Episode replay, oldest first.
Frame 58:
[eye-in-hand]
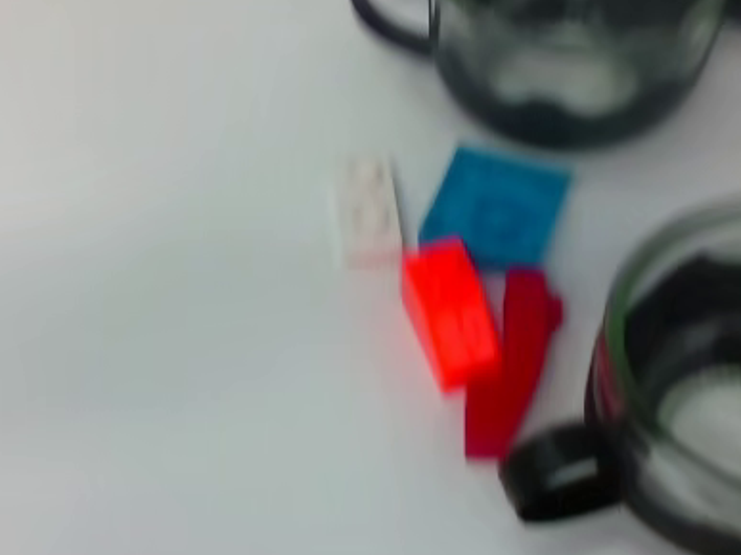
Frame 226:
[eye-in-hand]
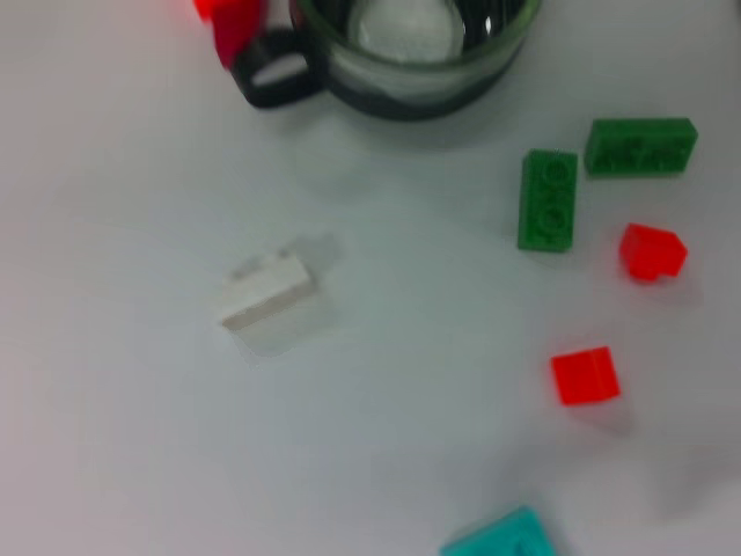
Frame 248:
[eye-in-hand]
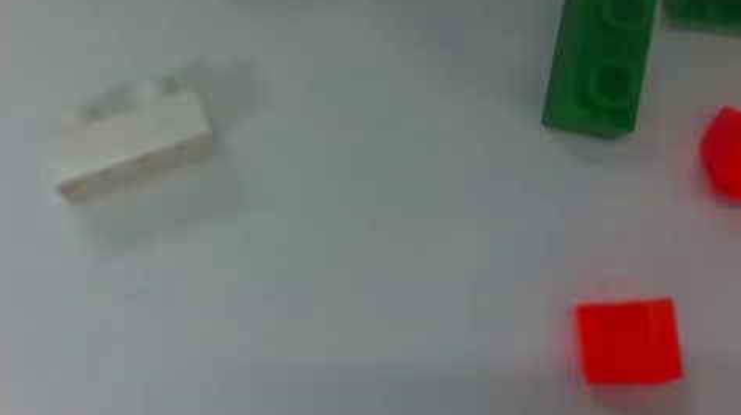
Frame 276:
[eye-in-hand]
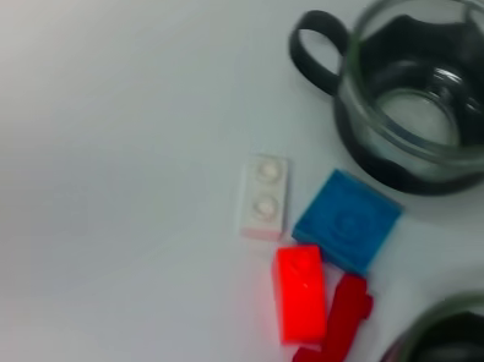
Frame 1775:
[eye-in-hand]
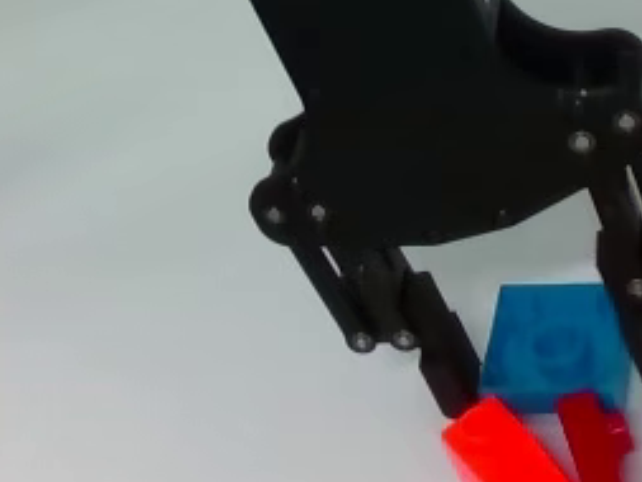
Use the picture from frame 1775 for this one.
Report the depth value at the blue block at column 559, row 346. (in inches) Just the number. 14
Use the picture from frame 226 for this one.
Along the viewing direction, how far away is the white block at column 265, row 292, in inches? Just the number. 9
